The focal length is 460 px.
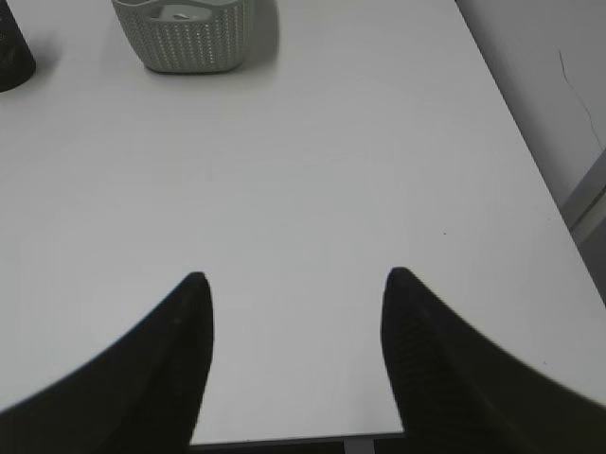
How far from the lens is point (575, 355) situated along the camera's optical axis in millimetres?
350

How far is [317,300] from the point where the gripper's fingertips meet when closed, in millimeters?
253

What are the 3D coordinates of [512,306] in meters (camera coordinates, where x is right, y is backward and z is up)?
(0.165, -0.371, -0.077)

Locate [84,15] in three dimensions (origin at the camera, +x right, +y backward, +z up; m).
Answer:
(-0.288, -0.612, 0.254)

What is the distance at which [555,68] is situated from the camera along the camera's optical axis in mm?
501

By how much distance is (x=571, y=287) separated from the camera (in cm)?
38.4

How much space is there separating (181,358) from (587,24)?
0.535 metres

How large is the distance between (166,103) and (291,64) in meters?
0.153

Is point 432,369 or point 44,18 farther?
point 44,18

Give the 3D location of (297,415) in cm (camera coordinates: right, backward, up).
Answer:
(-0.5, -31.9, -14.1)

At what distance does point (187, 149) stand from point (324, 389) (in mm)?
267

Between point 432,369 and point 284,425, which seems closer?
point 432,369

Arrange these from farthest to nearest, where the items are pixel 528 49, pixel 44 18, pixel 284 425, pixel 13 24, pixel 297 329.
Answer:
pixel 44 18 > pixel 528 49 > pixel 13 24 > pixel 297 329 > pixel 284 425

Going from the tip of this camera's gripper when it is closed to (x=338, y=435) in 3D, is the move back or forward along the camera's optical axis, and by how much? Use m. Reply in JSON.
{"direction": "forward", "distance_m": 0.192}

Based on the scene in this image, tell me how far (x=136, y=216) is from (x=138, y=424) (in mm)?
370

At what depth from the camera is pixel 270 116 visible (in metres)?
0.498

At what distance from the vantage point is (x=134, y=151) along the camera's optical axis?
1.522ft

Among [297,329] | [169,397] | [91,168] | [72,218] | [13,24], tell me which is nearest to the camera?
[169,397]

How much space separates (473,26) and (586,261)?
0.368 meters

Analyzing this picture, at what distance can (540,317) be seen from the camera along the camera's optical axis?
14.44 inches

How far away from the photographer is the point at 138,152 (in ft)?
1.519

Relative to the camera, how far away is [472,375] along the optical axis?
0.241ft

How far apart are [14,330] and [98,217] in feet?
0.364

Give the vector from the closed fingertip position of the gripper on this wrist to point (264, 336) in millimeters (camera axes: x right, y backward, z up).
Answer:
(-29, -230, -70)

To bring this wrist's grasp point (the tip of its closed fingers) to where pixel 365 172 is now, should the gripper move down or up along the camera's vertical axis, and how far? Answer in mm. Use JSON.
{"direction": "up", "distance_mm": 62}

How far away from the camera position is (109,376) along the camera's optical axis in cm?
7.4

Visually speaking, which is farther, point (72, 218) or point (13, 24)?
point (13, 24)
